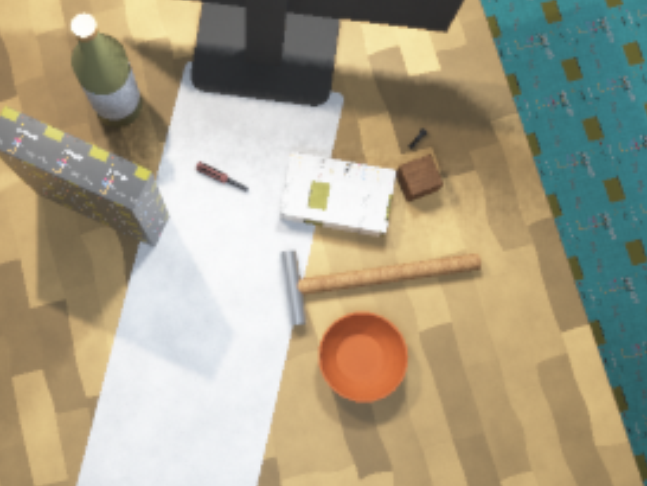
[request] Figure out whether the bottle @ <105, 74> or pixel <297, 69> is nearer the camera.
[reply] the bottle @ <105, 74>
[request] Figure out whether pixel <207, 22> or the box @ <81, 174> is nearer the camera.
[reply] the box @ <81, 174>
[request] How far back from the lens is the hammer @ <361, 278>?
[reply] 1.33 metres
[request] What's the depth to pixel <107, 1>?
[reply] 1.39 metres
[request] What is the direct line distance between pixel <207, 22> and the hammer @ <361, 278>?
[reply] 0.47 metres
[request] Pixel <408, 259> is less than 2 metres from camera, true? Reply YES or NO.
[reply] YES
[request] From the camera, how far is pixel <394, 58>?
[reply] 1.42 metres
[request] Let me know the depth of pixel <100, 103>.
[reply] 1.25 metres
